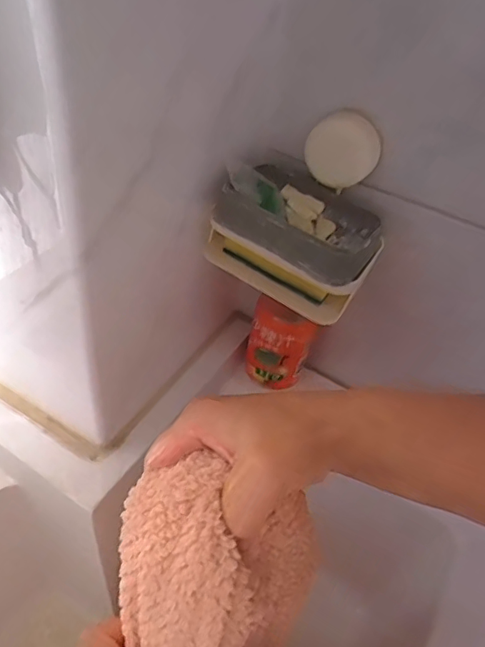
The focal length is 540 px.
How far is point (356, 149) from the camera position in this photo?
0.419m

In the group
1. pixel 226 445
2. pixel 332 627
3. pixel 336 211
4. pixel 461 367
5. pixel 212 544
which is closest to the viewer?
pixel 212 544

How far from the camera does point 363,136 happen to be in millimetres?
416

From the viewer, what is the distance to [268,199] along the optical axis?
441 mm

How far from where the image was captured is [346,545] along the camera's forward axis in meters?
0.641

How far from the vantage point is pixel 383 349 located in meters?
0.546

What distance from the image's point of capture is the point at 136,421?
0.495 m

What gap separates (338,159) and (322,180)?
23 mm

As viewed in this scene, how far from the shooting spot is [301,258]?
39.9 cm

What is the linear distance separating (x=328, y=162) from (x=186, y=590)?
1.058ft

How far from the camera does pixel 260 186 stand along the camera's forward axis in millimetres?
436

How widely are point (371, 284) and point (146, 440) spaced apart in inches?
9.79

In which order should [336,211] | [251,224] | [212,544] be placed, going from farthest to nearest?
[336,211] → [251,224] → [212,544]

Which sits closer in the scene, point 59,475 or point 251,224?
point 251,224

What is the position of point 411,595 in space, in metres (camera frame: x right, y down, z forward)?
(0.152, 0.248, 0.505)

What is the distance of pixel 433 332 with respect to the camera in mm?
503

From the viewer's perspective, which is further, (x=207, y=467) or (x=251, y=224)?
(x=251, y=224)

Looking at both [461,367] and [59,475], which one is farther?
[461,367]

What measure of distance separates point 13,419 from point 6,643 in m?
0.228

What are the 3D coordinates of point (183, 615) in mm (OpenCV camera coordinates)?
(-29, 141, 258)

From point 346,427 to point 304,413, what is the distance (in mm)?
23

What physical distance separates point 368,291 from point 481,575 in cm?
26.1

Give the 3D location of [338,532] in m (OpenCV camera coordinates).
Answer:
(0.113, 0.249, 0.651)
